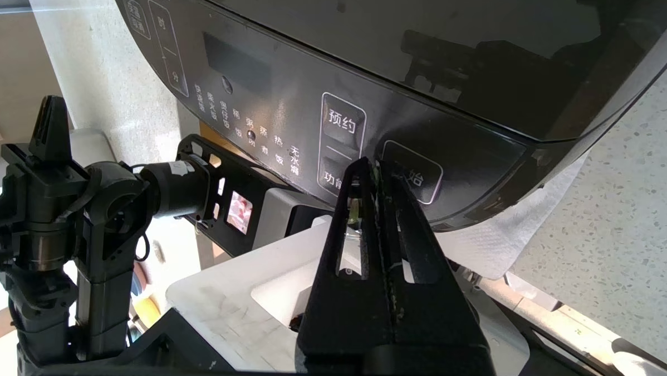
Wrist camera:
> Compared with the cooker at 272,70, is the point at 538,146 closer to the camera?
yes
> i need the depth for the point at 462,104
9.8 centimeters
> Determine the additional camera distance of the point at 194,160 over the point at 237,352.
35.0 centimeters
> camera to the point at 439,45 distance pls
9.4 centimeters
> closest to cam between the point at 581,172 and the point at 360,130?
the point at 360,130
